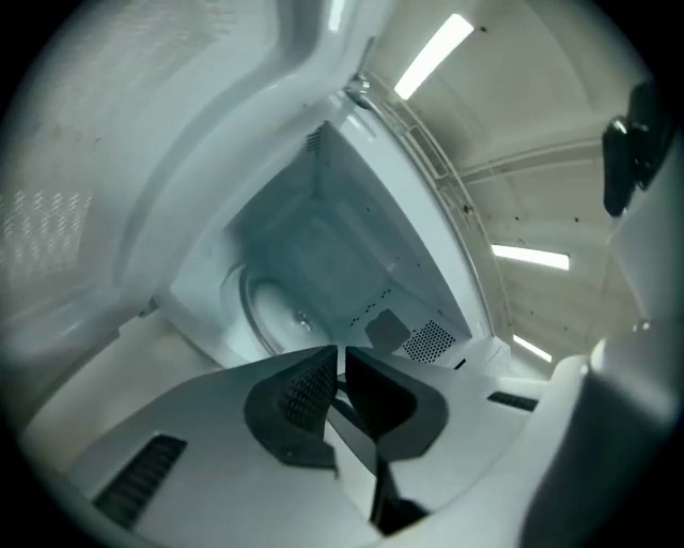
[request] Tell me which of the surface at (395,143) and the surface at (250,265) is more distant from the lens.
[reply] The surface at (250,265)
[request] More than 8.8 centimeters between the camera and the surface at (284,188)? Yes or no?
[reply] Yes
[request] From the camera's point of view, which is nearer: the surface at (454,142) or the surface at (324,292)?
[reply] The surface at (324,292)
